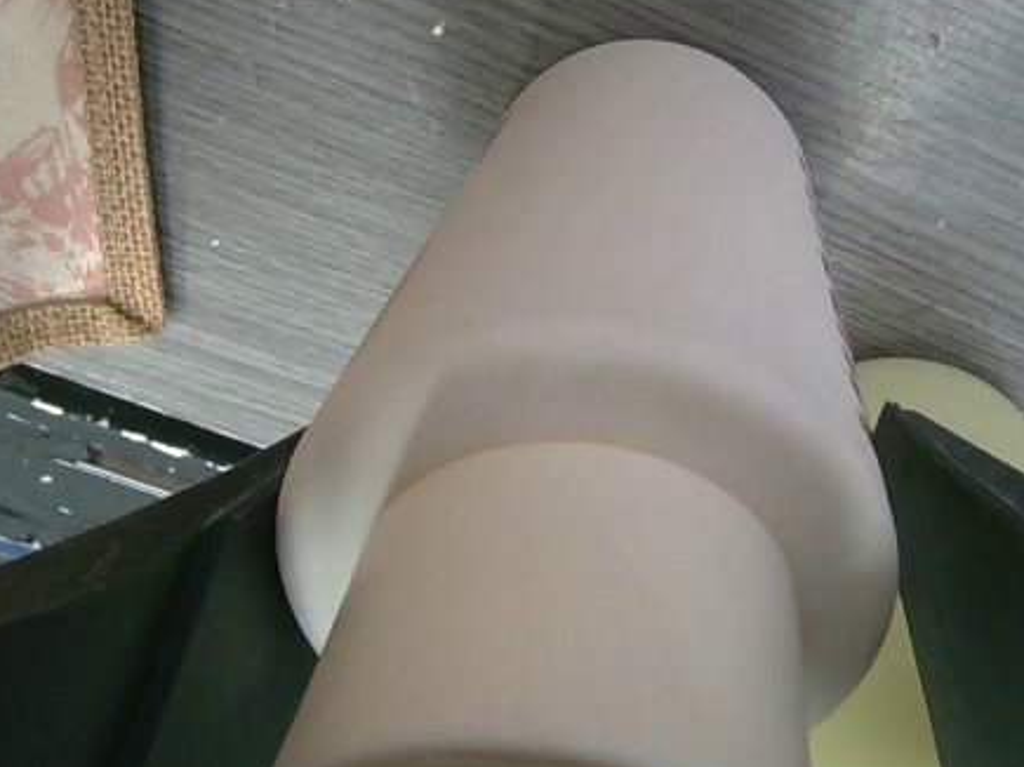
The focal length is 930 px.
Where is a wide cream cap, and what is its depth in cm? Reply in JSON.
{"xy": [608, 523], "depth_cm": 8.3}
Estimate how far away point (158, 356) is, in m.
0.236
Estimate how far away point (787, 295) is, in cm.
11.6
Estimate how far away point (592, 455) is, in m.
0.090
